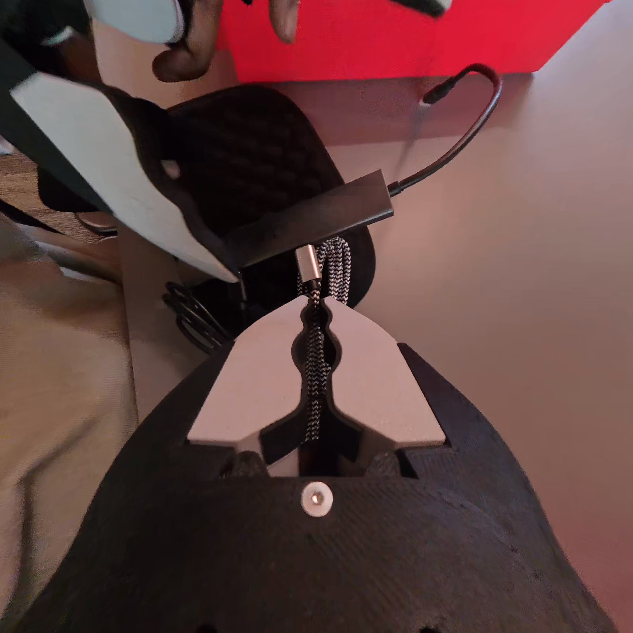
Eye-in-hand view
Question: Camera-to-pixel (109, 105) range?
Answer: Approx. 8.7cm.

Question: How far off is pixel (204, 47) from whoever took this picture?
Answer: Approx. 11.8cm.

Question: what depth is pixel (405, 289) at
Answer: Approx. 19.6cm.

Question: Which object, pixel (460, 399) or pixel (587, 414), has more distance to the camera?
Answer: Pixel (587, 414).

Question: How far is it from pixel (109, 105) over to pixel (12, 397)?
Answer: Approx. 15.4cm.

Question: depth check: pixel (12, 397) vs pixel (610, 544), which is farther
Answer: Pixel (610, 544).

Question: Checking: how far is pixel (587, 414) from pixel (460, 399)?
Answer: Approx. 20.0cm.

